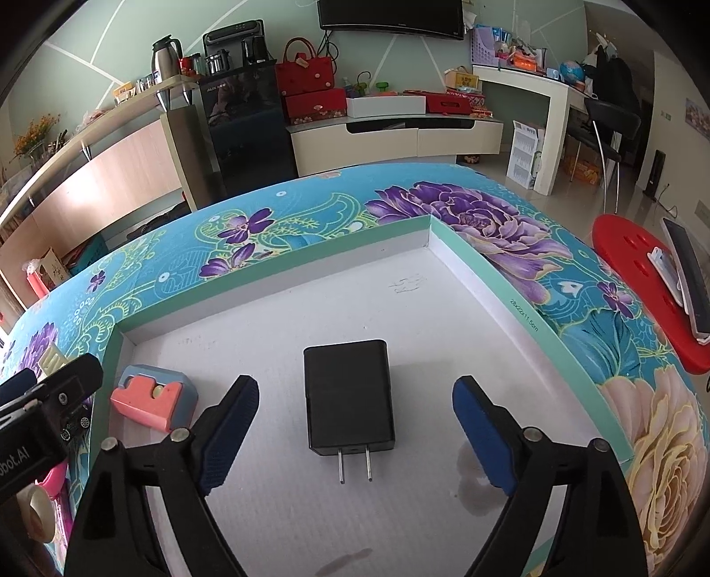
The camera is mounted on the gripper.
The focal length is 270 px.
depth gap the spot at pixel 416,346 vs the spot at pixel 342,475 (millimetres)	52
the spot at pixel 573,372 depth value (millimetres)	112
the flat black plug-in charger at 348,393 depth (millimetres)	120
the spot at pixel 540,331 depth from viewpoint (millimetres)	134
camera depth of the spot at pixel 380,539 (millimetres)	93
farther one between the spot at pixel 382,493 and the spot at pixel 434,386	spot at pixel 434,386
